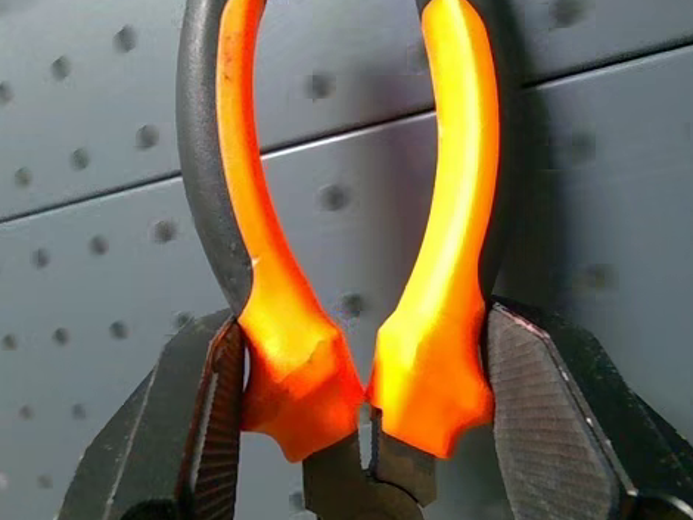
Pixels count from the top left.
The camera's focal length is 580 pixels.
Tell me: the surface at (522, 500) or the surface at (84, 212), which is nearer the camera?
surface at (522, 500)
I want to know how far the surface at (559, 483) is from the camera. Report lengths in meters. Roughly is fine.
0.07
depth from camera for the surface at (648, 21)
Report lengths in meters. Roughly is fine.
0.12
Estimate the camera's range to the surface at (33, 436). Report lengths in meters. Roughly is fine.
0.19
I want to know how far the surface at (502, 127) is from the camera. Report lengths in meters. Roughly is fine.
0.09
